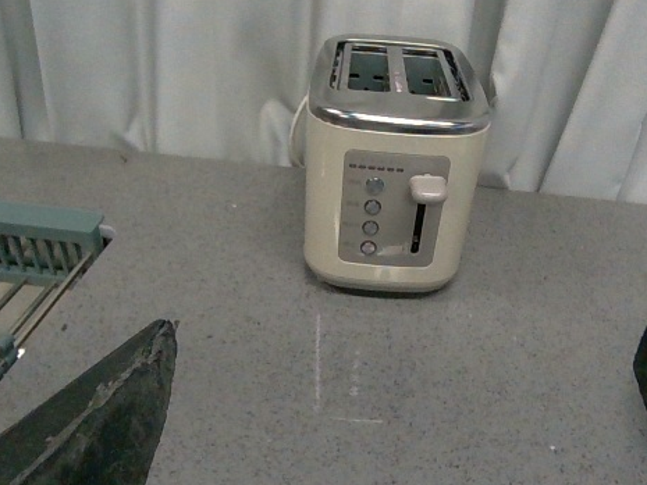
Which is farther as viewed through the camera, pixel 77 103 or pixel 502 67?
pixel 77 103

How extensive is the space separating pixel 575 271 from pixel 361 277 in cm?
24.2

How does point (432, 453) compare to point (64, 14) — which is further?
point (64, 14)

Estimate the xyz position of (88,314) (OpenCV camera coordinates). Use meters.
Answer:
(-0.207, 0.064, 0.499)

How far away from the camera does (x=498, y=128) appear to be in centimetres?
66.1

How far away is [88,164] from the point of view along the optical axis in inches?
29.38

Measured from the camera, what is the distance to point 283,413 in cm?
41.4

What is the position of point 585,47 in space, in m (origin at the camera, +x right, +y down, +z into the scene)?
(0.300, -0.223, 0.617)

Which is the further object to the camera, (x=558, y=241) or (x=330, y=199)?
(x=558, y=241)

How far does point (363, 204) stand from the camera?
46.1 cm

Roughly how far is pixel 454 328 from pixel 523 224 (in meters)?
0.220

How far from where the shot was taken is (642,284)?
56.1cm

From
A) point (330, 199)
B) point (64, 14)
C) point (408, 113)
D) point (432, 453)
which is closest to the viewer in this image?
point (432, 453)

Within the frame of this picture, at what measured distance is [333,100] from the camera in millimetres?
440

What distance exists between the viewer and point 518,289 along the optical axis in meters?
0.546

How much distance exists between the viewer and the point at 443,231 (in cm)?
47.7

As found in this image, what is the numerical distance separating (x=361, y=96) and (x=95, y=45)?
0.425 metres

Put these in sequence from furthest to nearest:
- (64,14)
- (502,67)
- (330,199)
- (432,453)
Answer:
1. (64,14)
2. (502,67)
3. (330,199)
4. (432,453)

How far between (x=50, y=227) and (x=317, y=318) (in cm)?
31.7

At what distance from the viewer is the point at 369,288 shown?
517 mm

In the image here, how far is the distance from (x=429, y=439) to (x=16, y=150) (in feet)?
2.237

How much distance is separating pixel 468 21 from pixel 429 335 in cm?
35.5

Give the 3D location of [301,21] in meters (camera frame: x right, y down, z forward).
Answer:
(-0.026, -0.258, 0.647)
